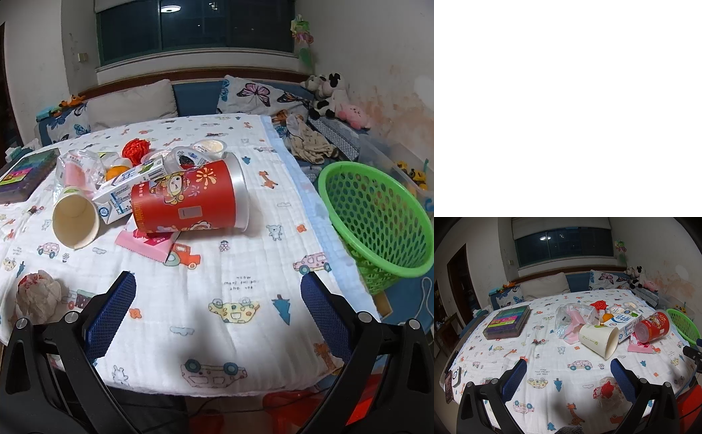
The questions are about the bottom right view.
- Is the distance from the camera to pixel <541, 372> greater than the distance to pixel <566, 418>?
1: Yes
2: No
- 1: Yes
- What is the direct line distance between pixel <534, 370> and pixel <541, 372>?
1: 1.5 inches
2: 0.8 inches
3: 0.4 inches
- 2: 0.8 inches
- Estimate depth: pixel <624, 402>.
1: 10.1 inches
2: 5.4 inches
3: 18.8 inches
4: 2.9 inches
- 2: 5.4 inches
- I'd like the distance from the camera to pixel <504, 342>.
1: 13.2 inches
2: 24.8 inches
- 1: 13.2 inches
